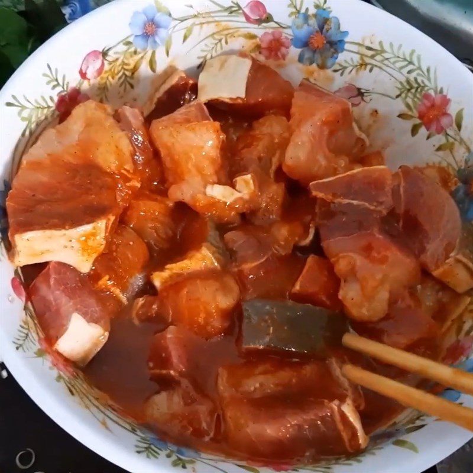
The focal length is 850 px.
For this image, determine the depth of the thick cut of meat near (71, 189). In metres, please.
about 0.405 m
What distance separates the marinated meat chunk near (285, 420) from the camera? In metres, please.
about 0.375 m
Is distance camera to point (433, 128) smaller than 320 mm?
no
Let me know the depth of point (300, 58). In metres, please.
about 0.455 m
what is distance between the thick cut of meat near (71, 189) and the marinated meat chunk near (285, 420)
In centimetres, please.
about 14.7 cm
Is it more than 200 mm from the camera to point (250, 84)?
yes
